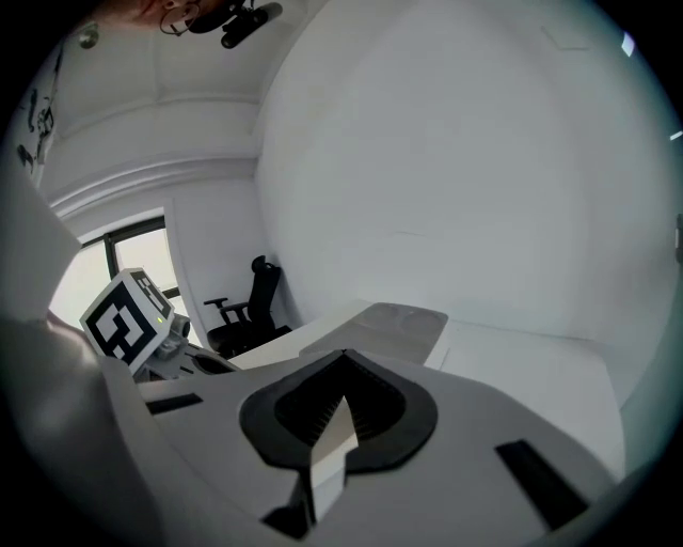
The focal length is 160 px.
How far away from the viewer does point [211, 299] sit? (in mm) about 1437 mm
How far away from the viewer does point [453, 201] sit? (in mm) about 334 mm
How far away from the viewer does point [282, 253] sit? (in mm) about 1370 mm
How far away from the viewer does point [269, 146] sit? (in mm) about 1079 mm
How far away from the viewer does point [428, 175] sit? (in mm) about 358 mm
